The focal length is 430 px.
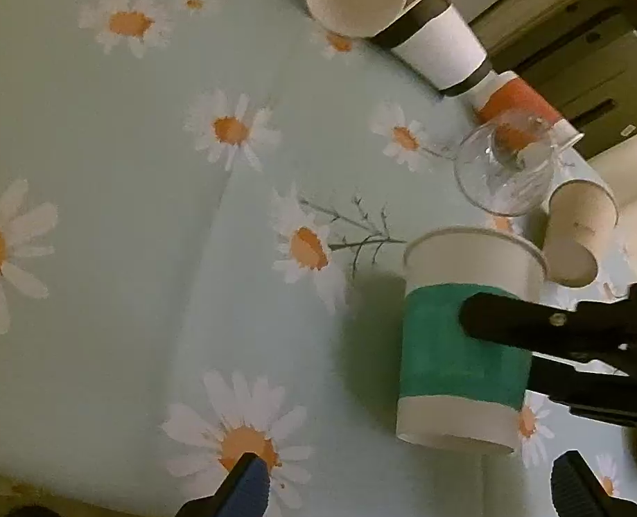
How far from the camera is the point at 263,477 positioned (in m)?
0.107

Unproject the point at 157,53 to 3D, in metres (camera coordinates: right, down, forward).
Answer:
(-0.095, -0.118, 0.212)

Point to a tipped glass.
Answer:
(500,167)

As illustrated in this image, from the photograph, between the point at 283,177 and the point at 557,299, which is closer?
the point at 283,177

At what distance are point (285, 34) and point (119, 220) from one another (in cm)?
18.8

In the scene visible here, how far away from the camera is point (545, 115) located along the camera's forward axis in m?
0.332

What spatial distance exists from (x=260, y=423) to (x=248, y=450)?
0.012 meters

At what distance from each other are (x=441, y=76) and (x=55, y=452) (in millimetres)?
357

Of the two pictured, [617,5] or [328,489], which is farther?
[617,5]

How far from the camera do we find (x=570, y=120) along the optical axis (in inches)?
40.94

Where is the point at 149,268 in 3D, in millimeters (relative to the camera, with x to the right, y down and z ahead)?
(-68, 1, 164)

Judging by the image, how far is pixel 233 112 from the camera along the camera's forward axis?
0.222 meters

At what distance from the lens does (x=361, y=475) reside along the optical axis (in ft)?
0.550

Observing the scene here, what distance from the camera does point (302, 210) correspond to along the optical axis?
0.713 feet

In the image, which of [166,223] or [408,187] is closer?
[166,223]

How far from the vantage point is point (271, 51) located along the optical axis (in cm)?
26.1

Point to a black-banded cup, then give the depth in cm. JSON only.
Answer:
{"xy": [439, 43], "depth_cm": 30.8}

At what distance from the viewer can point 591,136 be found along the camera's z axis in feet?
3.482

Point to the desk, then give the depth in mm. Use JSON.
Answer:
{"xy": [99, 270], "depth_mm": 153}

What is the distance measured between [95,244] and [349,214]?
0.132 m
